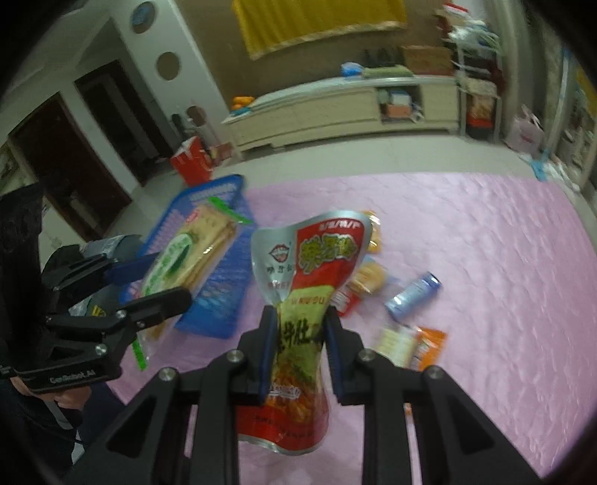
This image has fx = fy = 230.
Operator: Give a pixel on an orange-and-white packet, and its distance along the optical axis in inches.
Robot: (x=429, y=348), 8.1 in
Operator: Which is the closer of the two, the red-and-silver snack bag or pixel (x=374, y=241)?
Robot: The red-and-silver snack bag.
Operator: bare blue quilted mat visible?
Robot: No.
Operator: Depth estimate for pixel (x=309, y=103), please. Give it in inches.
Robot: Around 49.0 in.
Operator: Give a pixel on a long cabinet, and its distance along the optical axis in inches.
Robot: (x=336, y=108), 49.2 in
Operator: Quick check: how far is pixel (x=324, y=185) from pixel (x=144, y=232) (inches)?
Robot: Around 70.4 in.
